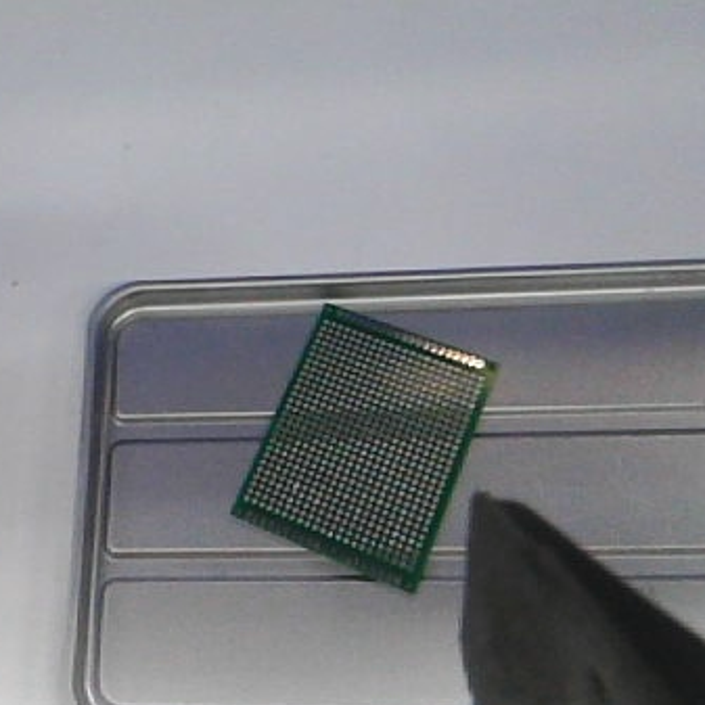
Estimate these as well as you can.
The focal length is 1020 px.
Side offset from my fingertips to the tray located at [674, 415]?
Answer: Right by 144 mm
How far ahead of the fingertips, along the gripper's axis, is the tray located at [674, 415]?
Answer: 183 mm
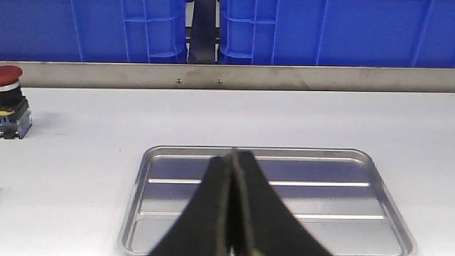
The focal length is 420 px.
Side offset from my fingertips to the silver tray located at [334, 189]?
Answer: Right by 101 mm
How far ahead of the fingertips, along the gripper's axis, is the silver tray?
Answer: 239 mm
